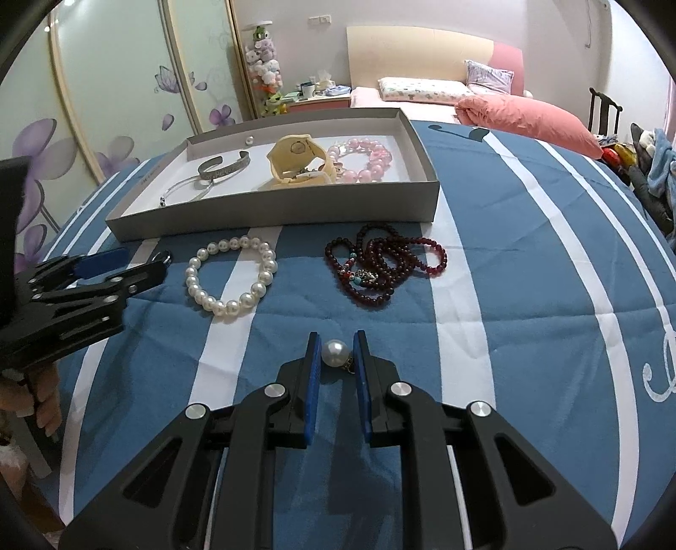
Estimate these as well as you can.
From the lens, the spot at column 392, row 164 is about 23.7 centimeters away.
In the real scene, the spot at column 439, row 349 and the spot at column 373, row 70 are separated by 212.8 centimeters, point to point.
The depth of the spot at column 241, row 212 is 18.2 centimeters.
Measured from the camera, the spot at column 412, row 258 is 15.5 centimeters away.
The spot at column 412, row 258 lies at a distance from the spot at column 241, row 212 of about 12.6 centimeters.
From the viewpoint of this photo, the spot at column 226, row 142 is 32.0 centimeters away.
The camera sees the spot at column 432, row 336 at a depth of 12.5 centimeters.
